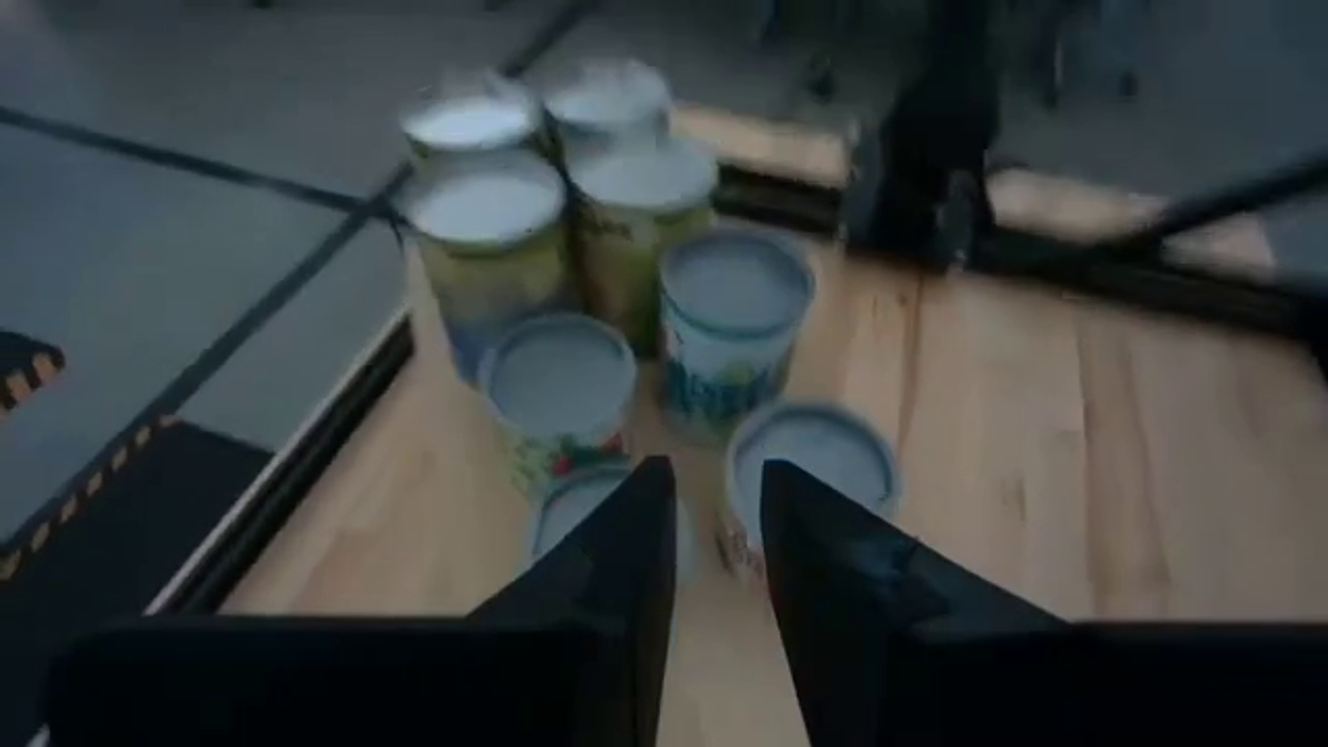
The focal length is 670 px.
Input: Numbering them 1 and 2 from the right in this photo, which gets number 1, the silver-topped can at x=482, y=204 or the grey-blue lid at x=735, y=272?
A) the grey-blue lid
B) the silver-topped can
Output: A) the grey-blue lid
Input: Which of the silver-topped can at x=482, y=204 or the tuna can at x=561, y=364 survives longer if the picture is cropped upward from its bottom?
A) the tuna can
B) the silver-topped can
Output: B) the silver-topped can
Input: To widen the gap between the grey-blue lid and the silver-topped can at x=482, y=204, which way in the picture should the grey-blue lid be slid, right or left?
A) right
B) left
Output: A) right
